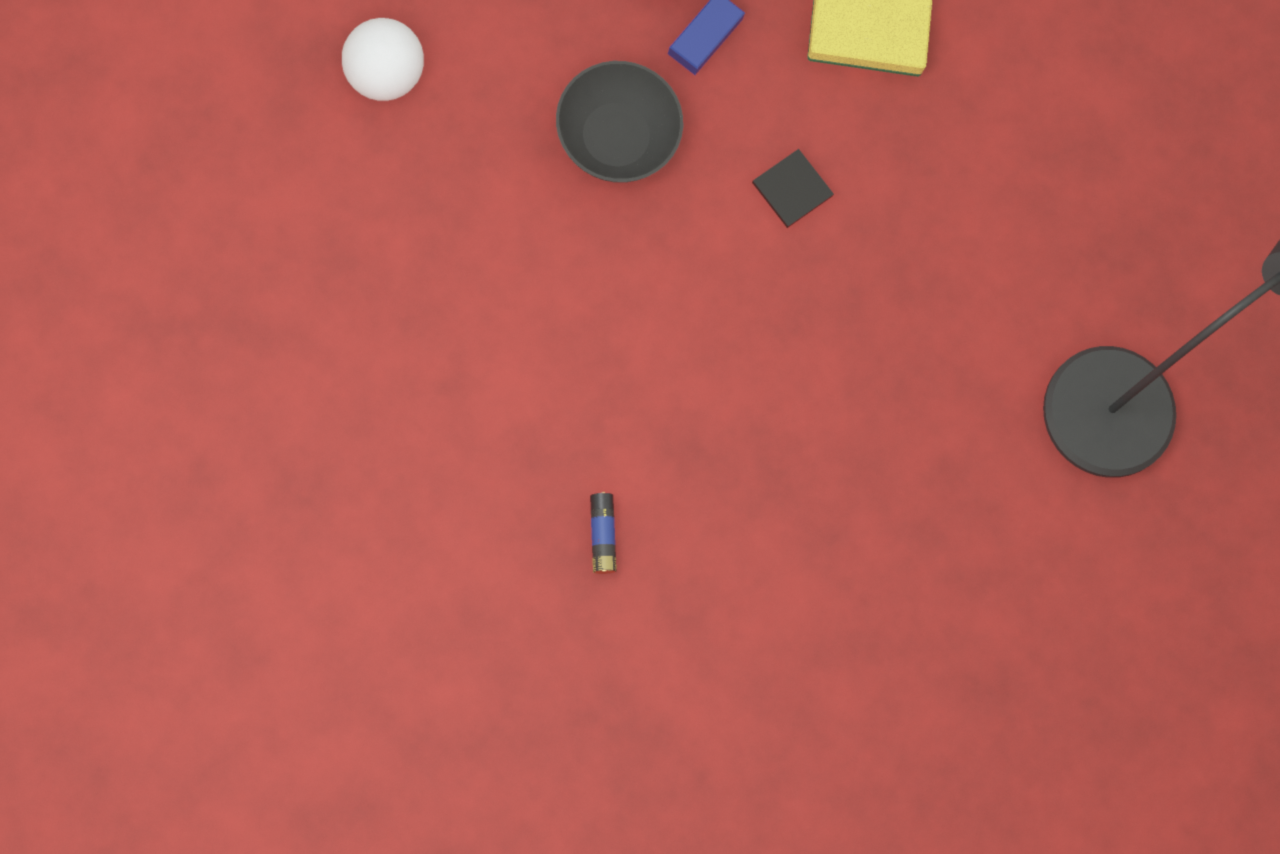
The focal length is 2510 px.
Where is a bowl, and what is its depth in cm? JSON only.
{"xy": [619, 121], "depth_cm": 233.2}
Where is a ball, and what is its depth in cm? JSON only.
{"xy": [382, 59], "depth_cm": 225.2}
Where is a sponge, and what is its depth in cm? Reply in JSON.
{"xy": [871, 34], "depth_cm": 235.2}
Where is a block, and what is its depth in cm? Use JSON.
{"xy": [705, 34], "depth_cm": 234.2}
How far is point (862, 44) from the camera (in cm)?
234.8
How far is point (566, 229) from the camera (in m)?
2.307
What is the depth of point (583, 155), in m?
2.314
